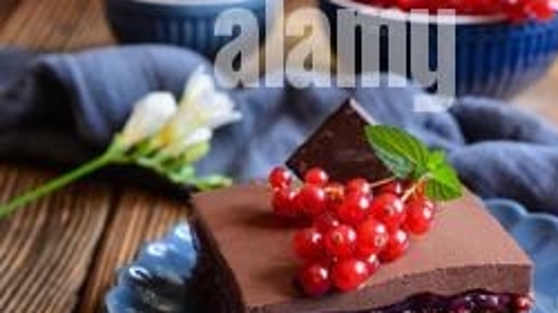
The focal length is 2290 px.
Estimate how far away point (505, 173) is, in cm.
97.9
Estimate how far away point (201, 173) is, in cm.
102.3
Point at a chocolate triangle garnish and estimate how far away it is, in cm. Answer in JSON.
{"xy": [340, 148], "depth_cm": 89.4}
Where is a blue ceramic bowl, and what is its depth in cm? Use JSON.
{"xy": [474, 34], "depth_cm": 108.3}
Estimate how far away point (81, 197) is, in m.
1.020
